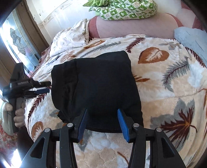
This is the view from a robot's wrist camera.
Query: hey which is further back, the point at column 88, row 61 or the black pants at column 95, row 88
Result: point at column 88, row 61
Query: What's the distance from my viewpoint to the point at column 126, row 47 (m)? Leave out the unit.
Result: 0.319
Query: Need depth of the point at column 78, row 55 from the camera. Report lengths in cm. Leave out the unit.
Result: 41.2
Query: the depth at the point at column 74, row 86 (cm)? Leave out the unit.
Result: 15.8
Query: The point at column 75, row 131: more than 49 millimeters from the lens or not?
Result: yes
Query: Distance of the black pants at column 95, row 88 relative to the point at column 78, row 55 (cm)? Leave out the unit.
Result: 35.5
